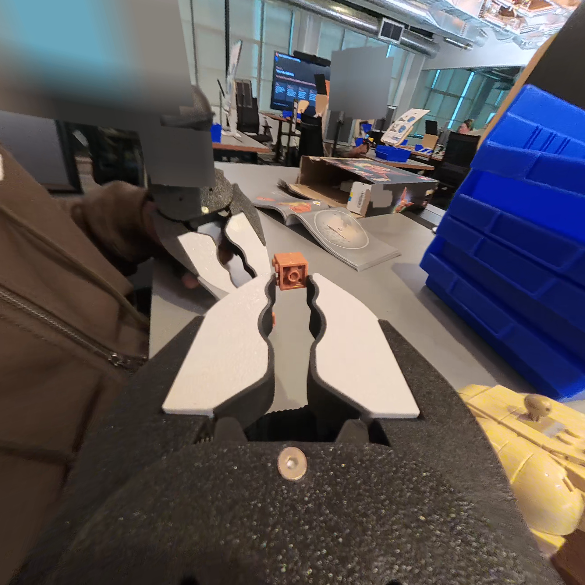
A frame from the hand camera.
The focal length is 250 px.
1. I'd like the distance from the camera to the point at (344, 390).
0.069 metres
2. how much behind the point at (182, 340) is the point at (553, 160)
0.117 metres
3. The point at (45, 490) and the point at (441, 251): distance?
0.404 metres
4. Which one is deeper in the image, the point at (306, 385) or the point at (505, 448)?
The point at (306, 385)
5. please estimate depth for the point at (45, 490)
0.118 metres
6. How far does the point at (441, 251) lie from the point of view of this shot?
0.324 metres
